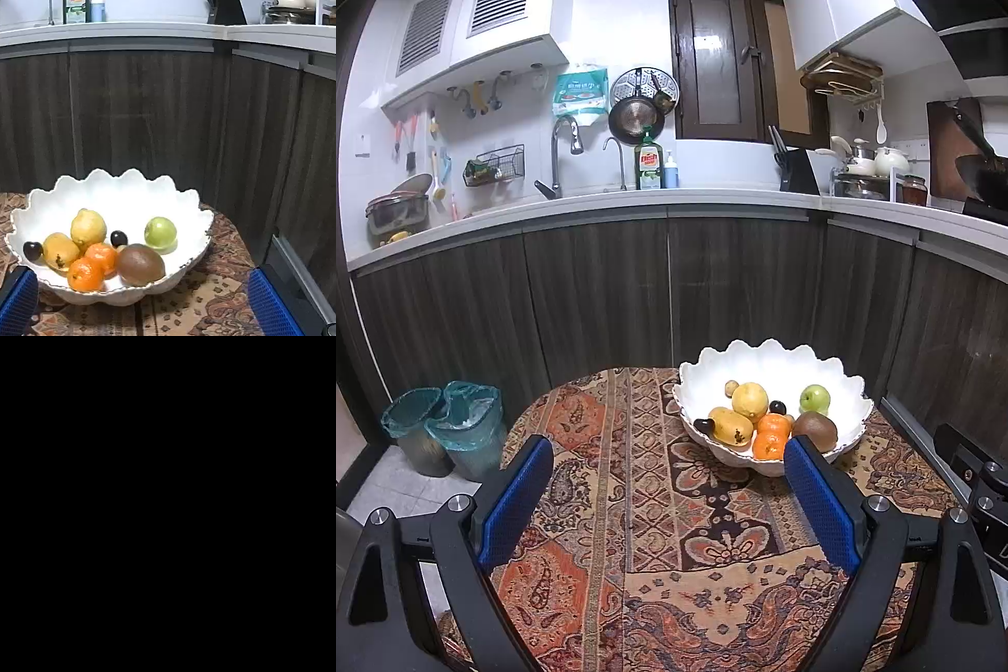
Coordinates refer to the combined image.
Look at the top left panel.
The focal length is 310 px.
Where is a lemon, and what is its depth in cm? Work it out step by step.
Location: (88, 228)
Endpoints: (71, 237), (103, 219)
Size in pixels = sqrt((103 - 71)**2 + (237 - 219)**2) = 37 px
True size ~ 5.2 cm
Depth = focal length * true size / size in pixels = 310 * 5.2 / 37 = 43.6 cm
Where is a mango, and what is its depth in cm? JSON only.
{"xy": [60, 250], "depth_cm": 39.0}
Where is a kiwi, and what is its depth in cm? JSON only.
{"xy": [141, 265], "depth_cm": 35.8}
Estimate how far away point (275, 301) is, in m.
0.088
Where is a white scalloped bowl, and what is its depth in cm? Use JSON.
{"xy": [113, 189], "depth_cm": 53.7}
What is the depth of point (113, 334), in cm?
32.1
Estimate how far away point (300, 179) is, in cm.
48.8
